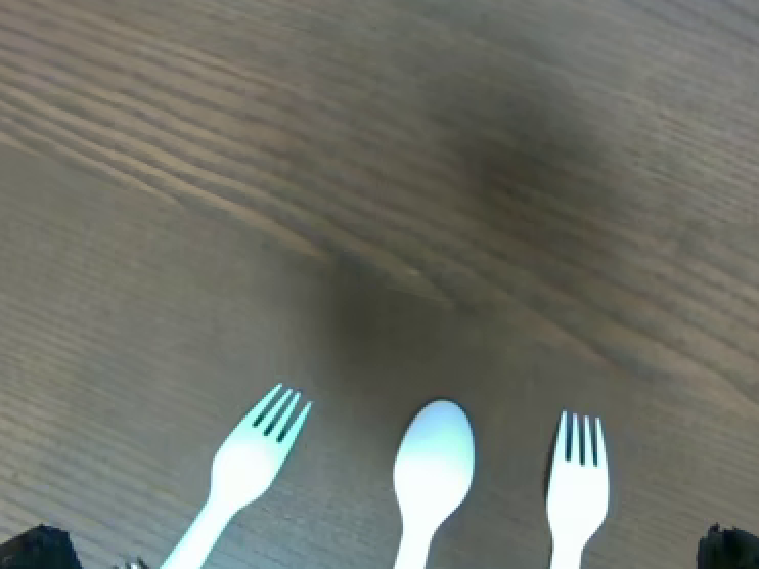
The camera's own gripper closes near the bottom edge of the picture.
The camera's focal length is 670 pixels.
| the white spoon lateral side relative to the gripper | right |
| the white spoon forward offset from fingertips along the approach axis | 6.4 inches |
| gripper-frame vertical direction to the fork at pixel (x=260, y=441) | down |
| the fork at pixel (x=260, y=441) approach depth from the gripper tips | 6.3 inches |
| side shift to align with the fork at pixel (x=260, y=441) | 2.0 inches to the left |
